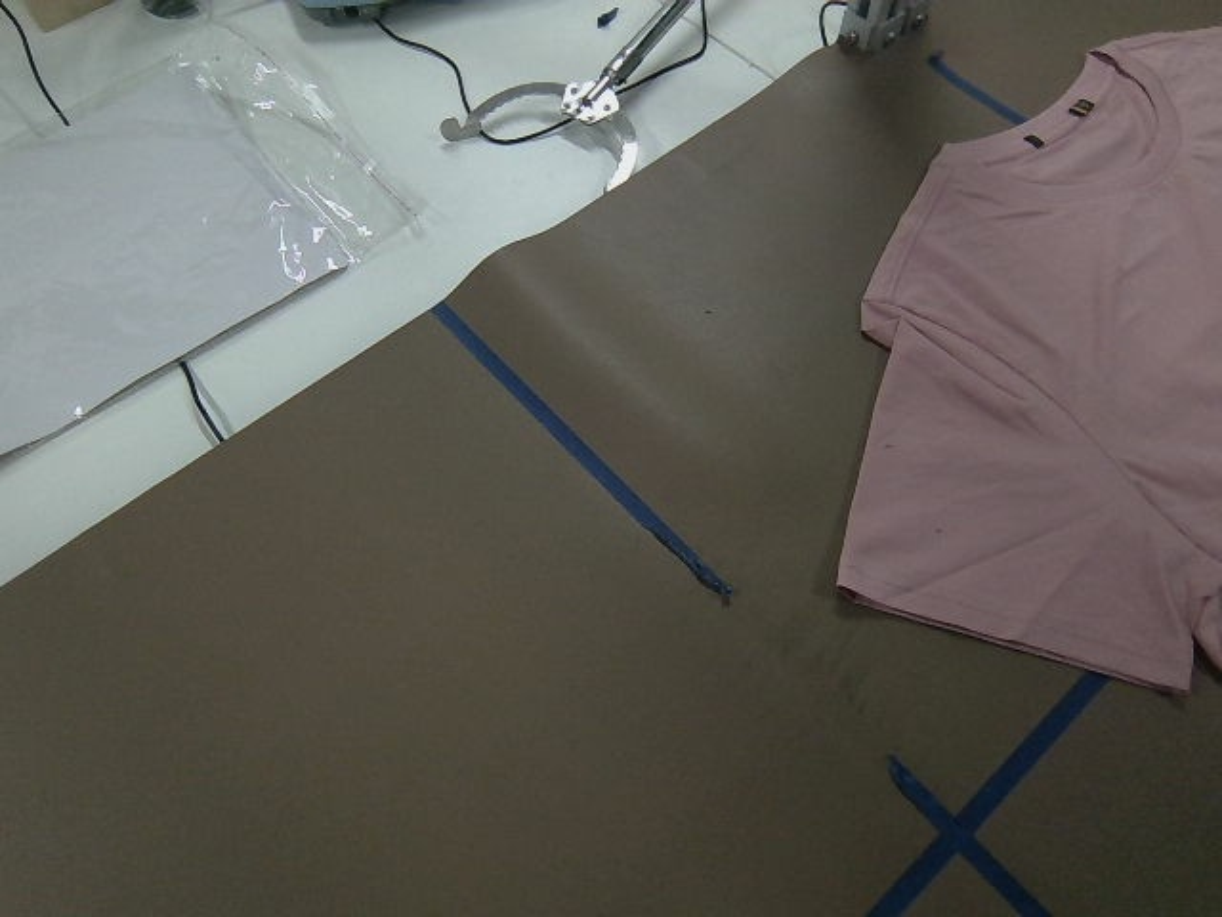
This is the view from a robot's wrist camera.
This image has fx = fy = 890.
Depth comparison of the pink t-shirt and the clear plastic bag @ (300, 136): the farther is the clear plastic bag.
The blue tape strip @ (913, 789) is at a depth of 40.7 centimetres.
